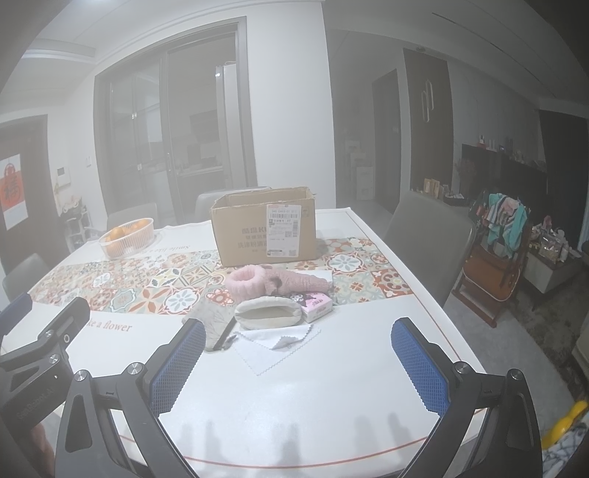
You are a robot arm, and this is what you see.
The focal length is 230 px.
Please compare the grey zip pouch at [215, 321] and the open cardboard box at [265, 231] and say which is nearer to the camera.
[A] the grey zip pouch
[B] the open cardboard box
[A] the grey zip pouch
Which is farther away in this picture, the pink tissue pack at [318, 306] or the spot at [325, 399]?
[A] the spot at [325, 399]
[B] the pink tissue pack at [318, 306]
[B] the pink tissue pack at [318, 306]
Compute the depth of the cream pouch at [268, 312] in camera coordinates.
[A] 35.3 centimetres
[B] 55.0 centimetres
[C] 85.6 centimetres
[A] 35.3 centimetres
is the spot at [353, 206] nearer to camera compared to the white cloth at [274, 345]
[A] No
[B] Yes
[A] No
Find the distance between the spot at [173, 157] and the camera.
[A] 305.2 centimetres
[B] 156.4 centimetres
[B] 156.4 centimetres
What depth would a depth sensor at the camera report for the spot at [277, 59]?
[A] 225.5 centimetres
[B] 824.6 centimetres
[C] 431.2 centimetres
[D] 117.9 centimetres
[D] 117.9 centimetres
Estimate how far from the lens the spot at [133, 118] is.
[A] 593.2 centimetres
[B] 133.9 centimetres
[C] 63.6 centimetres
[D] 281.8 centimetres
[B] 133.9 centimetres
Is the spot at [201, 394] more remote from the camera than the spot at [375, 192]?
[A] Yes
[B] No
[B] No
